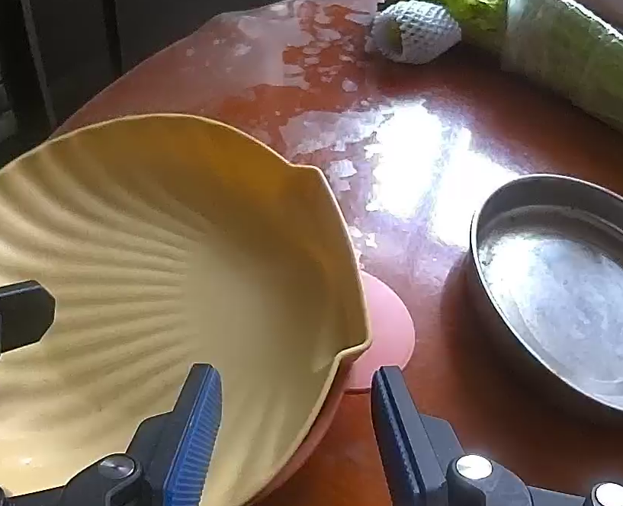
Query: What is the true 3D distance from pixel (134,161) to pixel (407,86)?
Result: 220 mm
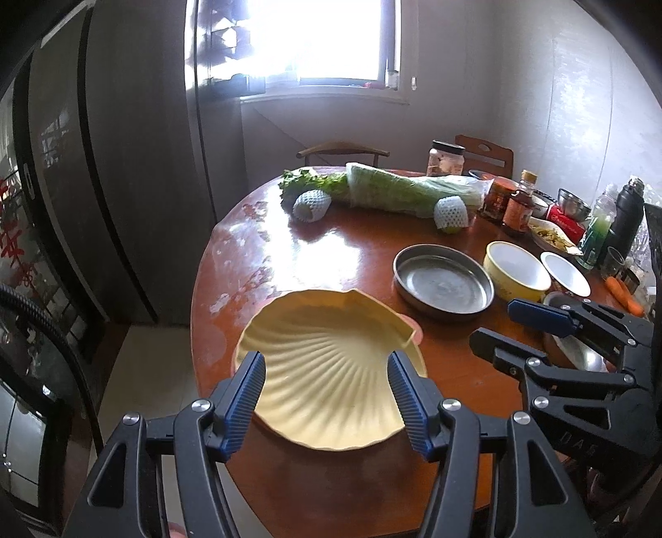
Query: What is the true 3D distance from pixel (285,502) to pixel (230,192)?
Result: 1148 mm
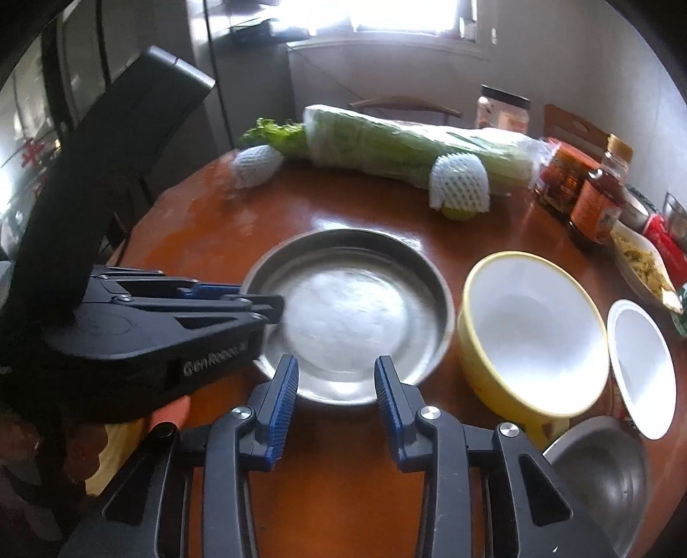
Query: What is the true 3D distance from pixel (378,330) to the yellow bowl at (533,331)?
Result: 116 mm
